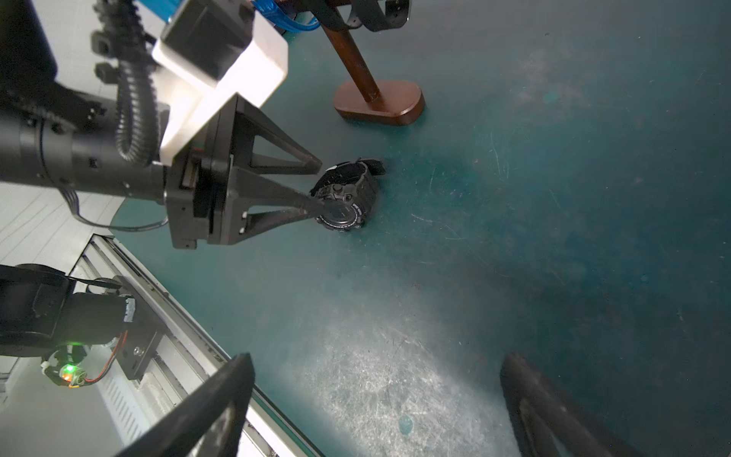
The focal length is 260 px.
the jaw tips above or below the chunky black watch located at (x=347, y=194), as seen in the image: below
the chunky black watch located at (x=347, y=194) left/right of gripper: left
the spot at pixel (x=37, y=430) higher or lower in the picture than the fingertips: lower
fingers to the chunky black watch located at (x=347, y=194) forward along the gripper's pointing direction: 16.7 centimetres
